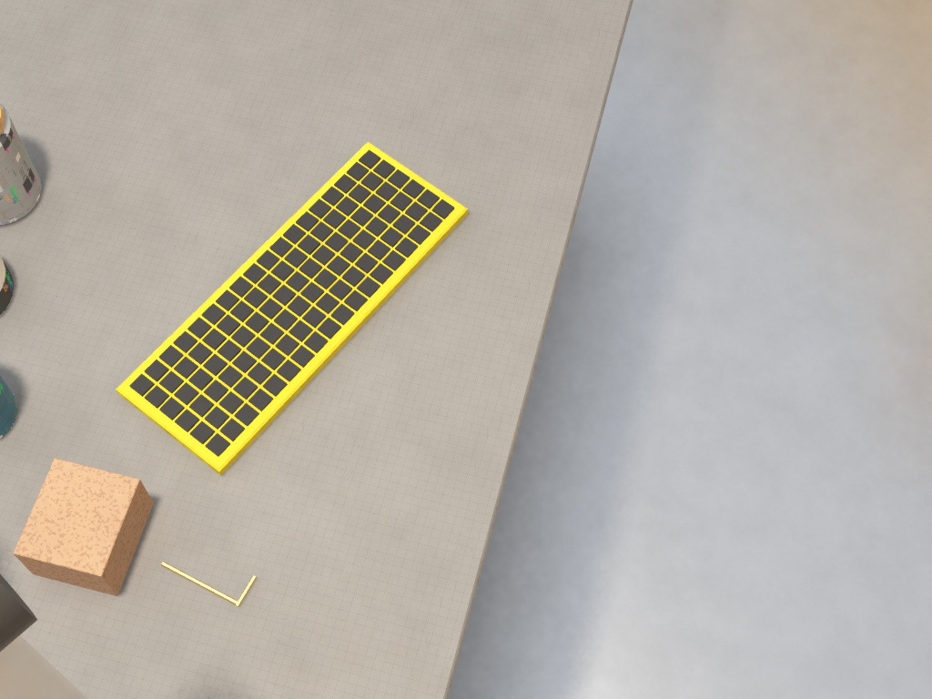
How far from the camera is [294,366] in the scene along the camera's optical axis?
1182mm

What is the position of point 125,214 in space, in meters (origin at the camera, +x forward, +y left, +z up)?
(1.275, 0.340, 0.135)

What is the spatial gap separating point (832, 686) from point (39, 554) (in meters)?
1.081

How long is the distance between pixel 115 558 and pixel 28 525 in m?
0.076

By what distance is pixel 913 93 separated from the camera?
2.132 meters

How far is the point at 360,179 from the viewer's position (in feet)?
4.202

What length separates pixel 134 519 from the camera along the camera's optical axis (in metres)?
1.094

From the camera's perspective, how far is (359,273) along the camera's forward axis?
4.029ft

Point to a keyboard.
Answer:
[291,307]

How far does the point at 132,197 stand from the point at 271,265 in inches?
6.78

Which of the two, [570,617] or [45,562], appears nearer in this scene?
[45,562]

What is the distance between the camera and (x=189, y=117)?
133.0 centimetres

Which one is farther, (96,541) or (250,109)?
(250,109)

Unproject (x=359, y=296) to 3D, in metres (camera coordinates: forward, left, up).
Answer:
(1.217, 0.101, 0.051)

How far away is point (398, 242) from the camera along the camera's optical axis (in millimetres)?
1248

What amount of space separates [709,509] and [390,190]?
76.8 centimetres

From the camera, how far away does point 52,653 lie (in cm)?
107.5

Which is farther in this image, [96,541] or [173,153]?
[173,153]
